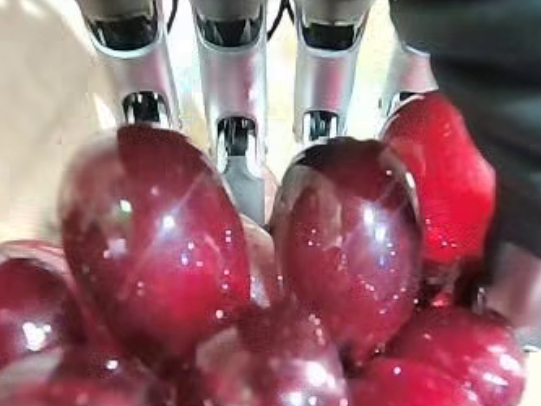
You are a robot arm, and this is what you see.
**Need depth of the point at column 262, row 10 from the camera. Answer in centimetres. Digits only.**
12.1

**The point at column 13, row 80 nearer to the lens than the point at column 30, row 377?**
Nope

**i need the depth for the point at column 51, row 375
Answer in centimetres. Digits only.**
5.6

**What depth does the camera see the point at column 306, row 4 at (centimetres)? Digits only.**
11.6

**Tell me the distance between the camera and the point at column 307, row 226. Answer in centimetres. Digits only.**
6.8

**Work out how far the point at column 484, row 276 is from the camera's viewpoint. Answer in centimetres. Digits only.**
7.3

